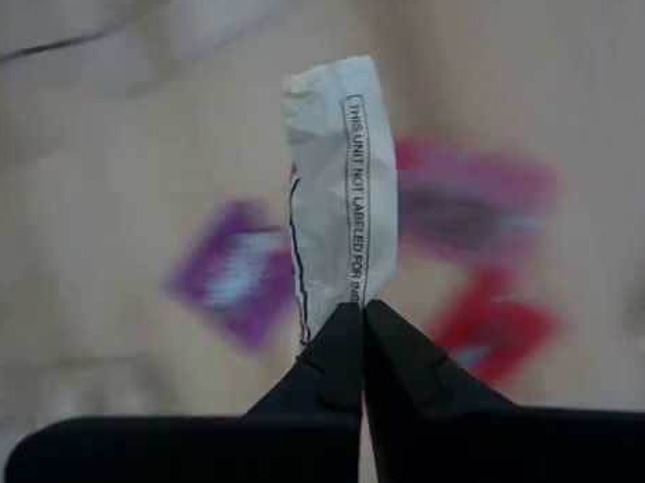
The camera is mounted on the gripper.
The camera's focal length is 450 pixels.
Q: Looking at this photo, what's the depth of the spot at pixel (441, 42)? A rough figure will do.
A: 252 mm
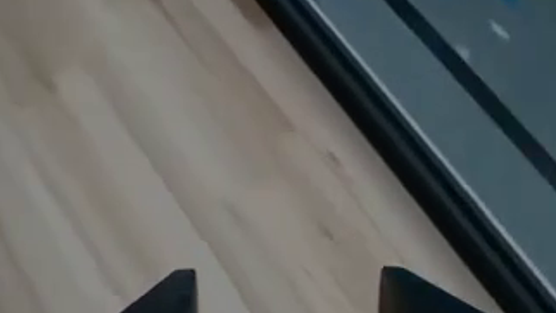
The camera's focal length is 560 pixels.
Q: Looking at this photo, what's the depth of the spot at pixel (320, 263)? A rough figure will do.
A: 323 mm
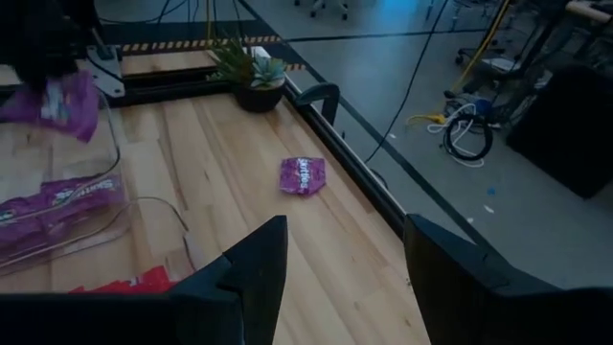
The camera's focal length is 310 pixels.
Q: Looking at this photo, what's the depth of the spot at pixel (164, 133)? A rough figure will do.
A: 497 mm
